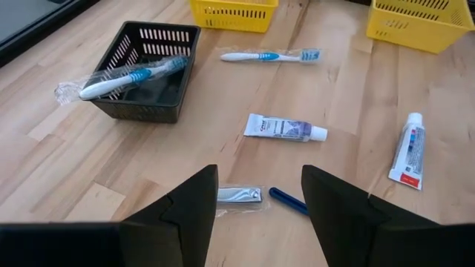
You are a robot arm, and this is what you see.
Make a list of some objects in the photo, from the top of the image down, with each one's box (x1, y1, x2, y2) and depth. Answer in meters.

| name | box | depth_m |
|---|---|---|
| yellow plastic basket | [367, 0, 474, 53] | 0.382 |
| black plastic basket | [91, 22, 200, 123] | 0.332 |
| blue white toothbrush | [220, 49, 321, 63] | 0.379 |
| blue white toothbrush | [79, 56, 188, 100] | 0.346 |
| white toothpaste tube | [388, 113, 425, 190] | 0.280 |
| white toothpaste tube | [244, 113, 327, 142] | 0.308 |
| dark blue plastic stick | [269, 187, 308, 216] | 0.256 |
| silver nail clipper | [217, 187, 263, 204] | 0.250 |

